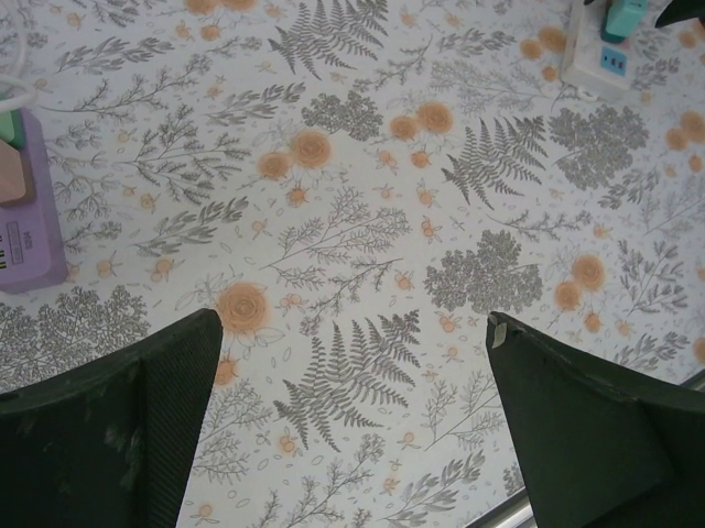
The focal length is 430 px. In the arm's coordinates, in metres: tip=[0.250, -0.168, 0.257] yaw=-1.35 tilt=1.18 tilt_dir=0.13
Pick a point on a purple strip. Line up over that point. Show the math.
Purple strip: pixel (28, 210)
Where the gripper would land: (295, 368)
Offset right in the picture ~ -0.220 m
Offset up in the picture ~ 0.113 m
Picture right, in the arm's axes = (cos(yaw), sin(yaw)) = (cos(-1.35), sin(-1.35)) = (0.219, -0.976)
Picture up, in the arm's axes = (-sin(yaw), cos(yaw)) = (0.976, 0.219)
Move = offset right * picture right + offset up * picture up = -0.220 * (0.219, -0.976) + 0.113 * (0.976, 0.219) = (0.062, 0.239) m
Target = tip + move = (0.250, -0.168) + (0.062, 0.239) = (0.312, 0.071) m
Length of the move = sqrt(0.062**2 + 0.239**2) = 0.247 m
Lined up to begin with (within 0.02 m)? 0.247 >= 0.02, so no
